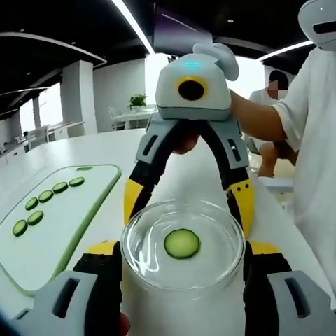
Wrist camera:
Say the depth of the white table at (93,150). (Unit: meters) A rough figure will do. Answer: 0.44 meters
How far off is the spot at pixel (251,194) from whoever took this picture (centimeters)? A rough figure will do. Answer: 12 centimeters
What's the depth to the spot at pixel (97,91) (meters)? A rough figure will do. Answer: 4.26 meters
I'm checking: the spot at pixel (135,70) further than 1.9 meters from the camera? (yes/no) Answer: yes
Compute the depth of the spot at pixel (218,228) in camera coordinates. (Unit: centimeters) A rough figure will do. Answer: 14 centimeters
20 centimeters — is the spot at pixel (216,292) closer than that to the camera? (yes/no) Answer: yes
